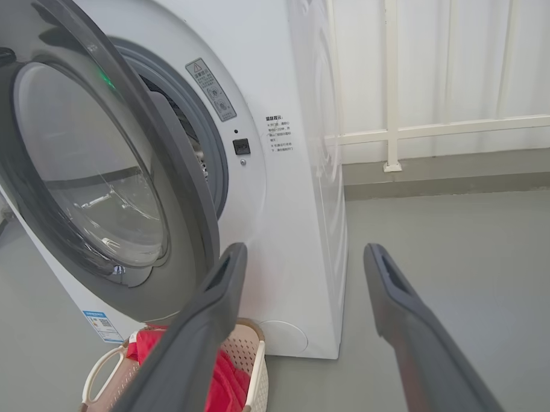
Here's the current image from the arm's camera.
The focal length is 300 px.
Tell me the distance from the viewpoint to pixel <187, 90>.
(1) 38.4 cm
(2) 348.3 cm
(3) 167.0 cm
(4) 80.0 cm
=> 1
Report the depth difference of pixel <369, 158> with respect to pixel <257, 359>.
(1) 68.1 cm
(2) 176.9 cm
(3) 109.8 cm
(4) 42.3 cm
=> 1
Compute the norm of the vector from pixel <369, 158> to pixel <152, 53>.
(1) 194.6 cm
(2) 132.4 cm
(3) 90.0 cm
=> 3
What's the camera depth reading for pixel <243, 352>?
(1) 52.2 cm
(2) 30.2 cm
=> 1
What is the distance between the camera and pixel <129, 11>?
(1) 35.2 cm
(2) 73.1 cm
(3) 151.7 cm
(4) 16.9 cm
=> 1
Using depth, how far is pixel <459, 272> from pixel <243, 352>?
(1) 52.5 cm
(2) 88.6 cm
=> 1
